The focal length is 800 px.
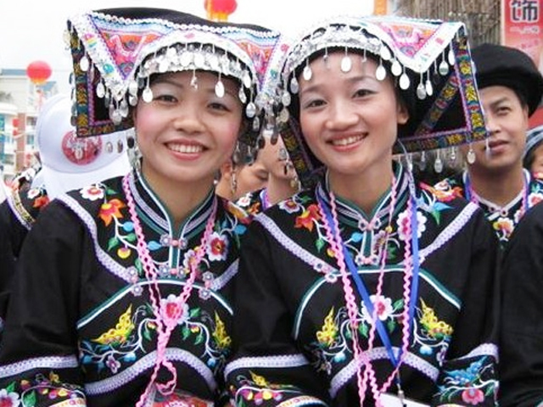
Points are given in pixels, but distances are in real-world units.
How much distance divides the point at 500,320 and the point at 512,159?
48.8 inches

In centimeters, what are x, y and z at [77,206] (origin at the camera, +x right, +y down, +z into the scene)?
(-57, 1, 236)

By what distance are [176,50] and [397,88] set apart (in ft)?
2.20

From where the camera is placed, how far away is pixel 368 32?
232cm

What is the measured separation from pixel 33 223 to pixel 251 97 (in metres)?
0.83

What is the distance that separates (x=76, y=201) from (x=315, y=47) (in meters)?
0.84

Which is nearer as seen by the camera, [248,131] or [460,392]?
[460,392]

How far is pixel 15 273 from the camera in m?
2.32

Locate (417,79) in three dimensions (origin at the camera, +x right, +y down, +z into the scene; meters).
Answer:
(0.45, -0.38, 2.44)

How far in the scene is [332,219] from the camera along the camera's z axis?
241 cm

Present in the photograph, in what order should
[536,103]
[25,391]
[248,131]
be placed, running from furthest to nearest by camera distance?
[536,103] > [248,131] > [25,391]

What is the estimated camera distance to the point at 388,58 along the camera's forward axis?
2301mm

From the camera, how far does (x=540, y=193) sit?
11.2ft

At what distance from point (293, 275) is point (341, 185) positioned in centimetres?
33

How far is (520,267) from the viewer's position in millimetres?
2289

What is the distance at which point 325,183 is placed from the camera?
2.54 meters

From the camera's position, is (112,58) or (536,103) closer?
(112,58)

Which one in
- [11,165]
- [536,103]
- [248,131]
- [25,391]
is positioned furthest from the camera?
[11,165]

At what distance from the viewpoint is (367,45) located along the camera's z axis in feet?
7.52

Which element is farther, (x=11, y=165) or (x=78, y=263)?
(x=11, y=165)

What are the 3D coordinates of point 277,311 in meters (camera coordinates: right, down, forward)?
(0.02, 0.31, 2.28)

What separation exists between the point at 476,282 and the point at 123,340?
1.02 meters

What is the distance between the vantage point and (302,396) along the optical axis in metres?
2.20
